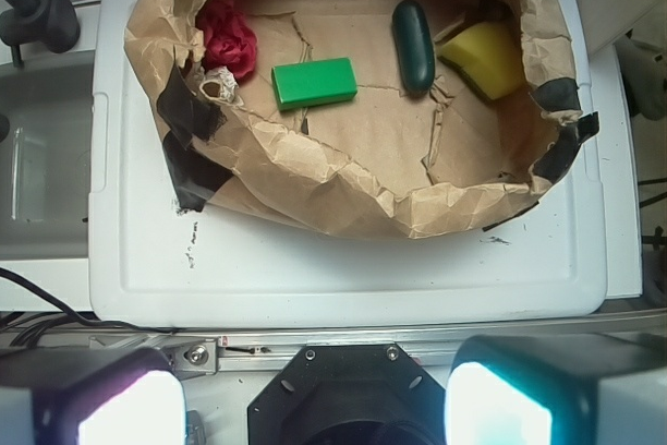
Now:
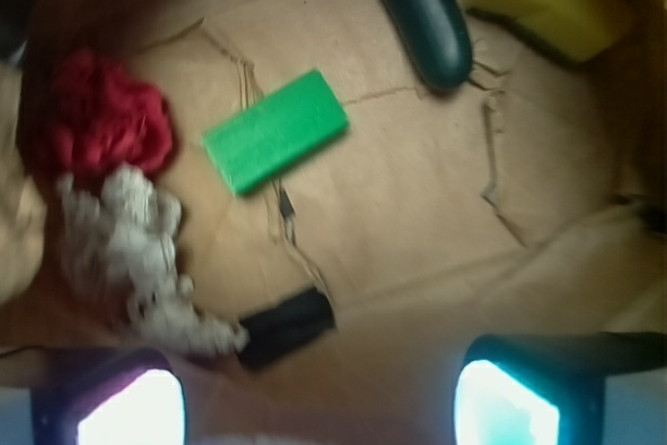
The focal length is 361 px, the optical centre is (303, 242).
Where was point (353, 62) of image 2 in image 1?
[368, 65]
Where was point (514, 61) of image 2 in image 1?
[458, 92]
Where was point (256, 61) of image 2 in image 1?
[315, 46]
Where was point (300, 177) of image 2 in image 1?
[318, 114]
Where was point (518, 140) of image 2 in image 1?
[449, 135]
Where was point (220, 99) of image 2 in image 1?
[287, 58]
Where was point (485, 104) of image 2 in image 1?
[435, 109]
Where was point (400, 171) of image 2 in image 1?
[377, 131]
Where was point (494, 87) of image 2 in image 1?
[442, 102]
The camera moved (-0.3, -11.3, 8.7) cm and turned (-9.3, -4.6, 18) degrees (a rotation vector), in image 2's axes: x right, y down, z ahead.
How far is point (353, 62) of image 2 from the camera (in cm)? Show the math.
In image 1: (368, 65)
Lens distortion: small
Without the rotation = (368, 65) rotated by (9.3, 4.6, -18) degrees = (331, -35)
Parallax in y = -35 - 62 = -97 px
Pixels from centre = -35 - 242 = -277 px
Depth = (focal length * move down - pixels from centre * move ahead) / parallax = (361 * (-11.3) - (-277) * 8.7) / (-97) = (-4079.3 - (-2409.9)) / (-97) = -1669.4 / (-97) = 17.2 cm
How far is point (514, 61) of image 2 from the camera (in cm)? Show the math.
In image 1: (458, 92)
Lens distortion: too large to triangulate
Depth: about 15.9 cm
